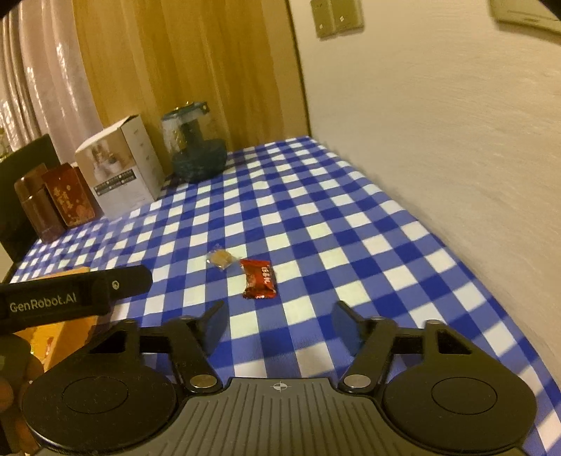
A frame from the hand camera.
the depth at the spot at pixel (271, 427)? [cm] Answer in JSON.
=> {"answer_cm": 4.4}
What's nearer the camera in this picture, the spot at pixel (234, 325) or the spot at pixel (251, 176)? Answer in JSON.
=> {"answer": "spot at pixel (234, 325)"}
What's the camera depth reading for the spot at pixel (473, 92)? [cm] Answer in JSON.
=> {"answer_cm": 15.3}
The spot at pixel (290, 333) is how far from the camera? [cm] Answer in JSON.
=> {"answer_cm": 22.6}
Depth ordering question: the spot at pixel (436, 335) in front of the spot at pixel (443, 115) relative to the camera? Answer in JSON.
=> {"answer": true}
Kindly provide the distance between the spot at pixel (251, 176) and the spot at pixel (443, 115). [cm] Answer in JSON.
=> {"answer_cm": 36.5}
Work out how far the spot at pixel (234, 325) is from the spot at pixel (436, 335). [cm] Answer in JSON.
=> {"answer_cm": 20.2}
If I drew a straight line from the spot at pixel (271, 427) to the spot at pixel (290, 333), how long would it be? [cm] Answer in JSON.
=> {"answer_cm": 18.7}
